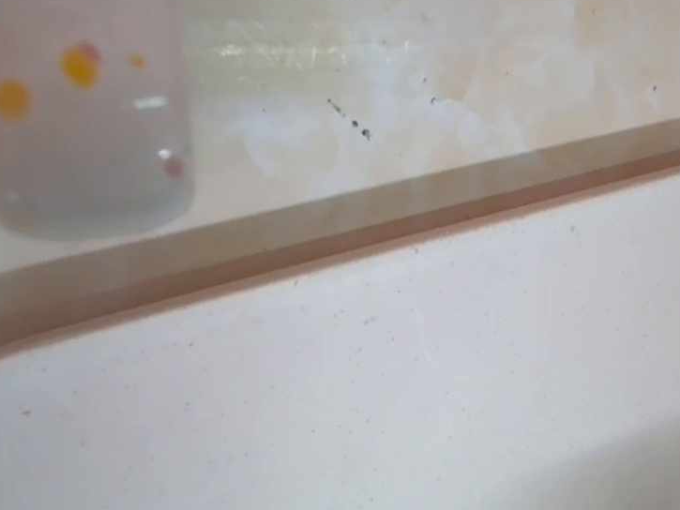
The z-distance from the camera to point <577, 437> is 21.4 cm.
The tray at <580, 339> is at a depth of 20.1 cm.
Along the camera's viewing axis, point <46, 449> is 15.5 cm out.
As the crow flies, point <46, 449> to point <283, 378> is 5.6 cm.
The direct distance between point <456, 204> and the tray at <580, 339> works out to 6.6 cm.
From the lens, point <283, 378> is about 17.0 cm away.
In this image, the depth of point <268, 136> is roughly 15.2 cm.
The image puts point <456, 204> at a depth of 17.5 cm.
